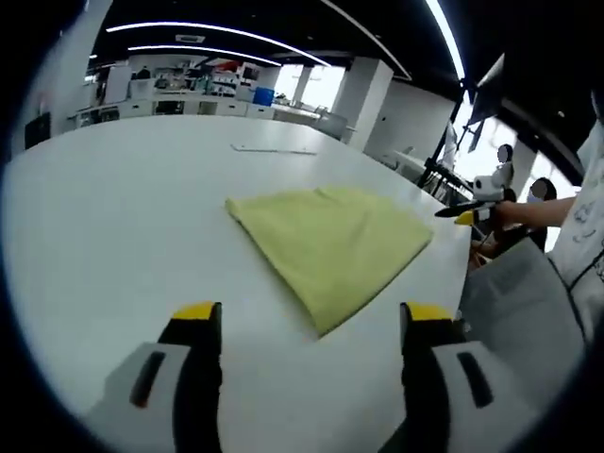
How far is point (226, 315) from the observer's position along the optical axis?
0.145 metres

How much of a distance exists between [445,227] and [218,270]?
0.584 m

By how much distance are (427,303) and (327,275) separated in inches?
5.91

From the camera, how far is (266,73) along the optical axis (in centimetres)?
590.5

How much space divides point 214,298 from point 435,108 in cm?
538.8

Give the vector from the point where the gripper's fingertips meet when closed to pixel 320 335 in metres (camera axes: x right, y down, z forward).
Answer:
(0.012, 0.050, 0.031)

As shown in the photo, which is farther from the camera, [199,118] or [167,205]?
[199,118]

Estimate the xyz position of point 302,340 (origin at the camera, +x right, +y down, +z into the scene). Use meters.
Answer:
(-0.006, 0.101, 0.148)

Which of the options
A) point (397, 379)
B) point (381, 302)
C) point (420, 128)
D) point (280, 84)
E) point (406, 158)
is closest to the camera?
point (397, 379)

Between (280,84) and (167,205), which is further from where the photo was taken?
(280,84)

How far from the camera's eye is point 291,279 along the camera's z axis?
19.6 cm

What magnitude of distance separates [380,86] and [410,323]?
5000 millimetres

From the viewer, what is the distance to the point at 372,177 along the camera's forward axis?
63.0cm

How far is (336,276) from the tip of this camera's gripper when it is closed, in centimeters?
10.1

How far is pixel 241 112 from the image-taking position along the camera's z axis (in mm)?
2069

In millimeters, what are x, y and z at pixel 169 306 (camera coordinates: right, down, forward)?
(-123, 74, 130)

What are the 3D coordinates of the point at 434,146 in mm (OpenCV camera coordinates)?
(2962, -1771, 3800)

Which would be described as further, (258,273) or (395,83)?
(395,83)

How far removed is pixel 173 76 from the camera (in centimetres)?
350.3

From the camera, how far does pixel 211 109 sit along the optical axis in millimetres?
1925

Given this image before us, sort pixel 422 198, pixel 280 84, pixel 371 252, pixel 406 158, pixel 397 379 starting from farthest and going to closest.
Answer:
pixel 280 84 → pixel 406 158 → pixel 422 198 → pixel 371 252 → pixel 397 379

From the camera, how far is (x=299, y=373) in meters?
0.121

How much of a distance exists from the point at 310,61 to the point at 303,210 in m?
7.034

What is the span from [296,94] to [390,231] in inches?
272.32

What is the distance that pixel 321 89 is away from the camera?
200.91 inches

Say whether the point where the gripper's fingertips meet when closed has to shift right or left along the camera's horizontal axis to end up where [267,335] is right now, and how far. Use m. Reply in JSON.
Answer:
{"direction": "left", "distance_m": 0.032}

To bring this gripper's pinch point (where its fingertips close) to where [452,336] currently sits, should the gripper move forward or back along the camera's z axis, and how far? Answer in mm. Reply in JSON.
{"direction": "back", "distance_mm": 63}
